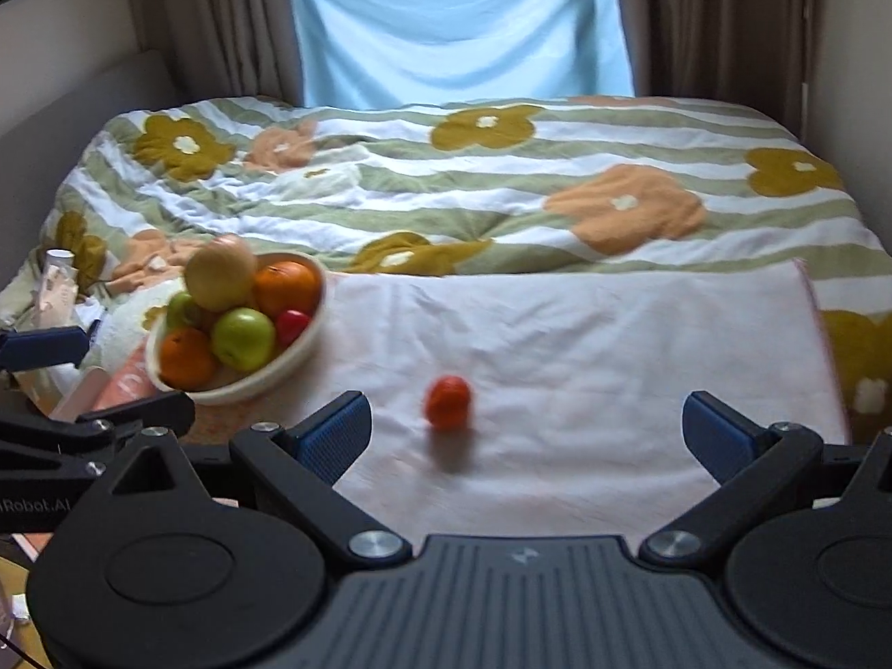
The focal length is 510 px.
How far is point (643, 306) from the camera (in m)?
0.43
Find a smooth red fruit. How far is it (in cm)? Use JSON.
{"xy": [446, 406], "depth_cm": 33.1}
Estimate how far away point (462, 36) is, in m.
1.53
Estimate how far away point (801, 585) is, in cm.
4.4
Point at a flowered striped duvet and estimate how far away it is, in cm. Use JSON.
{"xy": [605, 184], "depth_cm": 95.8}
